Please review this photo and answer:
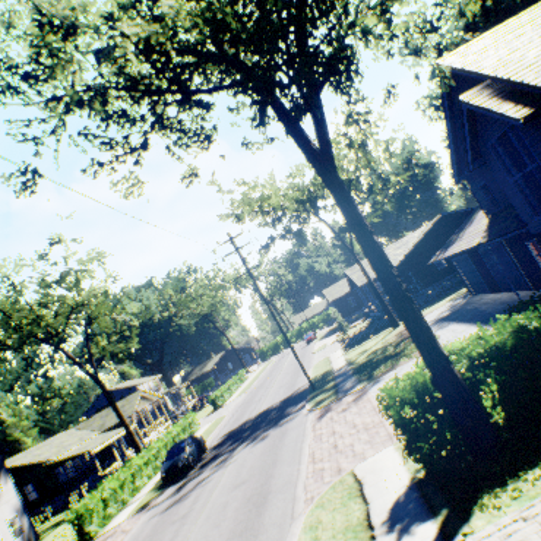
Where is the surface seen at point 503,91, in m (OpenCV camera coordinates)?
(8.22, -6.27, 15.89)

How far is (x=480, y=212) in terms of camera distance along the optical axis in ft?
101

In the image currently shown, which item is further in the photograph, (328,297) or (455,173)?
(328,297)

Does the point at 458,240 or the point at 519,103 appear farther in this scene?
the point at 458,240

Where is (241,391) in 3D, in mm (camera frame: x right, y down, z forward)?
(-3458, 15628, 61052)

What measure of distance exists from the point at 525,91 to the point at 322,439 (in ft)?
48.3

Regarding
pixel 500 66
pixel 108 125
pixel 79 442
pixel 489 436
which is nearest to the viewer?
pixel 489 436

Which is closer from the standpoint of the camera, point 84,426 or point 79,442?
point 79,442

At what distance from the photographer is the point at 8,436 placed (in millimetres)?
74448

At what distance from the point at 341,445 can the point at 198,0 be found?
14.2 m

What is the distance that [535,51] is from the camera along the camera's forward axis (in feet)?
53.4

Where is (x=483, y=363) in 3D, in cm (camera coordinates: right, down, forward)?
(494, 215, 1055)

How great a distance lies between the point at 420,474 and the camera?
36.2 ft

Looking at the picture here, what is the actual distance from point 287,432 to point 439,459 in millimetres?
14173

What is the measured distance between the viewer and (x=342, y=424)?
1898 centimetres

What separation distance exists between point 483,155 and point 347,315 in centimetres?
5663

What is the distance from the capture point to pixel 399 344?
1185 inches

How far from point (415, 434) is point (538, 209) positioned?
1106 centimetres

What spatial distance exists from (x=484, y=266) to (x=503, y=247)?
4031mm

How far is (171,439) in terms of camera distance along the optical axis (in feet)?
128

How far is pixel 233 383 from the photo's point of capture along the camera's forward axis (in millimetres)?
66402

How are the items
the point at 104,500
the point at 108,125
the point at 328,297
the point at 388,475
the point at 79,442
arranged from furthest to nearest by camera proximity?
the point at 328,297
the point at 79,442
the point at 104,500
the point at 108,125
the point at 388,475

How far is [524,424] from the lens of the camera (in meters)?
10.6
